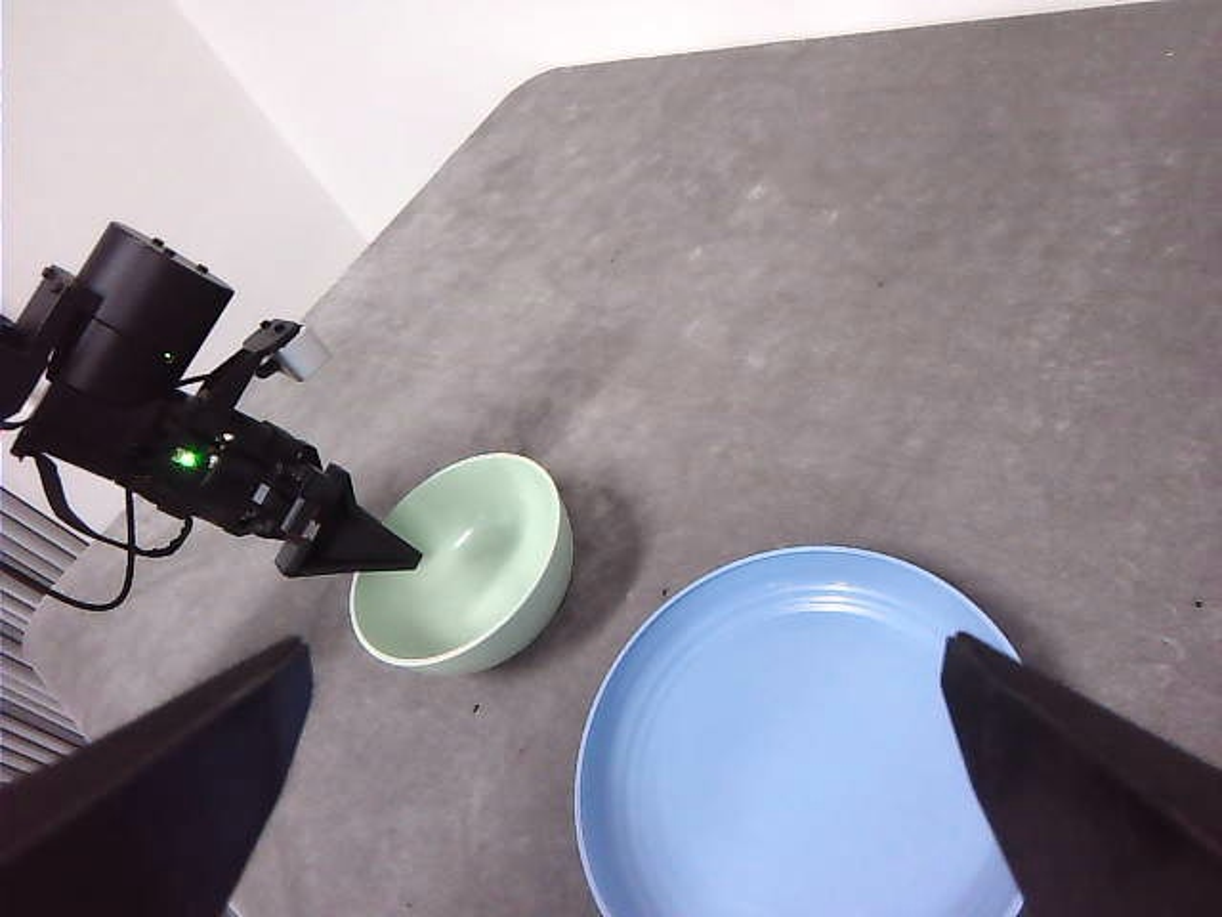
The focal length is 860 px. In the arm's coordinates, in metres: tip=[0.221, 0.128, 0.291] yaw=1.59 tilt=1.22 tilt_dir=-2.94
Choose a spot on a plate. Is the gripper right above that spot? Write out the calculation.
Plate: at (802, 747)
Going straight down, the gripper lands: below the image
Gap right in the image ≈ -0.040 m
Gap up in the image ≈ 0.114 m
Image right, in the arm's axes = (cos(yaw), sin(yaw)) = (cos(1.59), sin(1.59)) = (-0.019, 1.000)
Image up, in the arm's axes = (-sin(yaw), cos(yaw)) = (-1.000, -0.019)
Move = gap right × image right + gap up × image up = -0.040 × (-0.019, 1.000) + 0.114 × (-1.000, -0.019) = (-0.113, -0.042) m
Goal = tip + move = (0.221, 0.128) + (-0.113, -0.042) = (0.108, 0.086) m
Distance to move = √((-0.113)² + (-0.042)²) = 0.121 m
Lined up (within 0.02 m)? 0.121 ≥ 0.02, so no
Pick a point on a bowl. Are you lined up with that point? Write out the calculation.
Bowl: at (480, 554)
Going straight down, the gripper lands: below the image
Gap right in the image ≈ -0.219 m
Gap up in the image ≈ 0.274 m
Image right, in the arm's axes = (cos(yaw), sin(yaw)) = (cos(1.59), sin(1.59)) = (-0.019, 1.000)
Image up, in the arm's axes = (-sin(yaw), cos(yaw)) = (-1.000, -0.019)
Move = gap right × image right + gap up × image up = -0.219 × (-0.019, 1.000) + 0.274 × (-1.000, -0.019) = (-0.270, -0.224) m
Goal = tip + move = (0.221, 0.128) + (-0.270, -0.224) = (-0.049, -0.096) m
Distance to move = √((-0.270)² + (-0.224)²) = 0.351 m
Lined up (within 0.02 m)? 0.351 ≥ 0.02, so no
